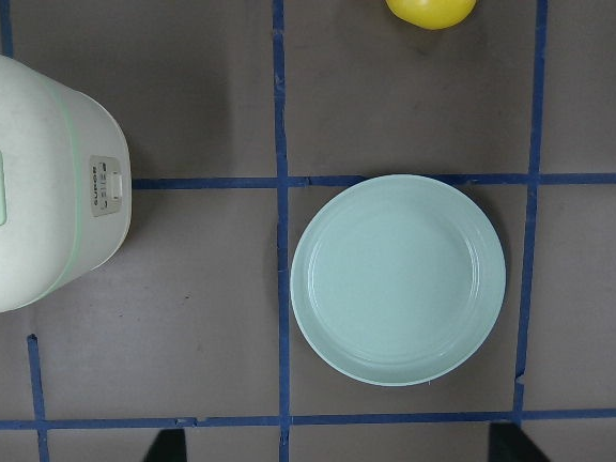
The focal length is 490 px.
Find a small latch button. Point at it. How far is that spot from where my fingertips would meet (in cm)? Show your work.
Where the fingertips would meet: at (334, 439), depth ≈ 16.0 cm
Small latch button: at (108, 184), depth ≈ 37.5 cm
Forward = object depth - fingertip depth = 37.5 - 16.0 = 21.5 cm
Right of the fingertips ≈ -15.7 cm
Down from the fingertips ≈ -11.3 cm
Straight-line distance = √(forward² + right² + down²) = √(21.5² + (-15.7)² + (-11.3)²) = 28.9 cm
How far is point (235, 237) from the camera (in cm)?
47.9
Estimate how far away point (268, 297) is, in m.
0.489
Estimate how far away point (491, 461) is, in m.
0.146
